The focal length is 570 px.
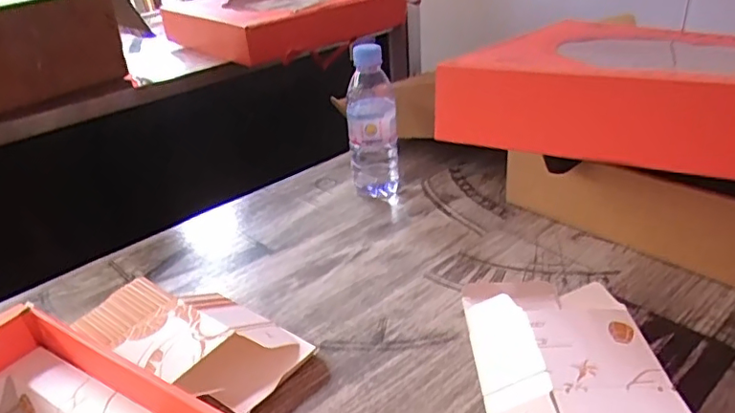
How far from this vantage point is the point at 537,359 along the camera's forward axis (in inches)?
16.80

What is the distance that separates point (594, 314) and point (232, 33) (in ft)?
2.54

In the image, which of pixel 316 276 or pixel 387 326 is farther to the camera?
pixel 316 276

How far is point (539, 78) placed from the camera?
1.524 feet

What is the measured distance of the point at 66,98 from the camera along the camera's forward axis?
1.03 meters

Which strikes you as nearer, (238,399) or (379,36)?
(238,399)

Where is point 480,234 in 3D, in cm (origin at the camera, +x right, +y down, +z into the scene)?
(12.3, 3.1, 62.3)

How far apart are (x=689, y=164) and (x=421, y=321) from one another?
0.811 ft

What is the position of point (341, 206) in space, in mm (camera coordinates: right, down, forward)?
(-32, 1, 699)

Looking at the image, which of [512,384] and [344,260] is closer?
[512,384]

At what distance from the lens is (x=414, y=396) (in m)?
0.44

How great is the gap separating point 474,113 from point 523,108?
51 mm

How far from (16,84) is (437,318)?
892 millimetres

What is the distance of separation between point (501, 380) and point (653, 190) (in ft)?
0.82

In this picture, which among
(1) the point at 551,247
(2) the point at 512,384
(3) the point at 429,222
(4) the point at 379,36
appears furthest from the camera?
(4) the point at 379,36

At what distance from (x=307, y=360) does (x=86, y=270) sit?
0.31 metres

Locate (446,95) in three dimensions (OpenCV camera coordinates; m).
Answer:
(0.071, -0.101, 0.518)

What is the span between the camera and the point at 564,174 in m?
0.57

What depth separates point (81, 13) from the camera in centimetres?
93.9

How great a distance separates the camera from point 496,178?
28.82 inches

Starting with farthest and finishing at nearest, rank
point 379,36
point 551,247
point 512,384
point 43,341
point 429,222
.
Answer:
1. point 379,36
2. point 429,222
3. point 551,247
4. point 43,341
5. point 512,384

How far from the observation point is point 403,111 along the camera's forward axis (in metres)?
0.73

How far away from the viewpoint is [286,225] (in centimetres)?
68.1
